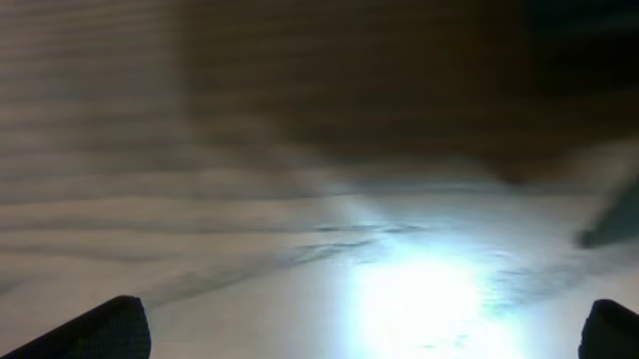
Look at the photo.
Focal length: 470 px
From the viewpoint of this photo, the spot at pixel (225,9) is 5 inches away.
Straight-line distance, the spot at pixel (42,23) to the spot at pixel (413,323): 5 inches.
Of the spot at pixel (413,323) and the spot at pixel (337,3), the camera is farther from the spot at pixel (413,323).
